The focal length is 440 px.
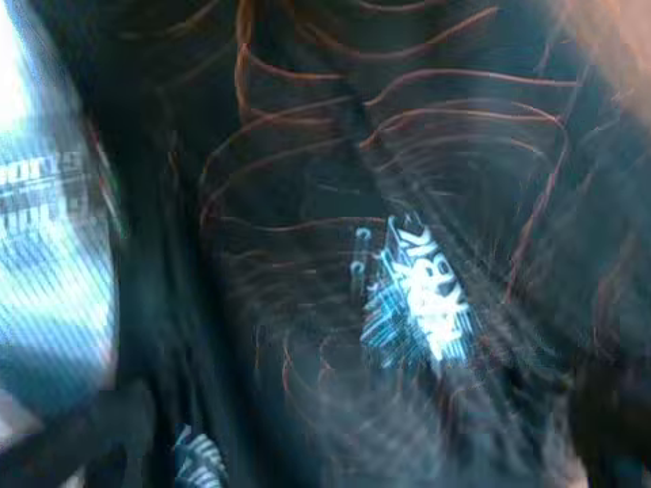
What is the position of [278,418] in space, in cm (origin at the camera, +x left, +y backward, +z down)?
(2.2, -20.9, 8.2)

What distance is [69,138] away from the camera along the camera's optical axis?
14.1cm

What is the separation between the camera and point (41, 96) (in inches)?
5.30

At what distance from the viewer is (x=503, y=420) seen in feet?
0.94

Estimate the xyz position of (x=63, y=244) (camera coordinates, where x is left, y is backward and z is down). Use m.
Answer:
(0.085, -0.149, 0.000)

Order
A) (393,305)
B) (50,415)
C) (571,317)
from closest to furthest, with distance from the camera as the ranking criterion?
(50,415) → (393,305) → (571,317)

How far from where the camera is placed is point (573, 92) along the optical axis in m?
0.22

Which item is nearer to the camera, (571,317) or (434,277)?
(434,277)

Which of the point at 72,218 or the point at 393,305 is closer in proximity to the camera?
the point at 72,218

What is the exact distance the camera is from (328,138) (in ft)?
0.57

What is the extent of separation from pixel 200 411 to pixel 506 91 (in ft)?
0.65

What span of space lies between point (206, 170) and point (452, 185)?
0.366 ft

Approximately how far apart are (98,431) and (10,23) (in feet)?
0.38

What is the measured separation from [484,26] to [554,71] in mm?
50

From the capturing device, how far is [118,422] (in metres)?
0.09

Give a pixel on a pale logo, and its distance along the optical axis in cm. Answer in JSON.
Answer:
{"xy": [417, 293], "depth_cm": 21.9}

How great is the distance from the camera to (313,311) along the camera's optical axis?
0.646ft

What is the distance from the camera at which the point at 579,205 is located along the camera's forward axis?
248mm
